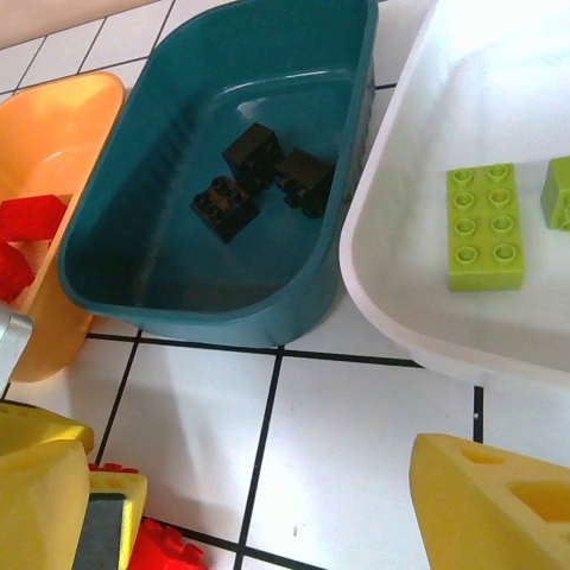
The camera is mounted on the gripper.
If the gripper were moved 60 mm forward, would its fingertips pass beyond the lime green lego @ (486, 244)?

No

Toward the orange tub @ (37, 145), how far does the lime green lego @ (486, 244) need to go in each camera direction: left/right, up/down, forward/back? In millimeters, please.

left: 302 / up: 111 / forward: 206

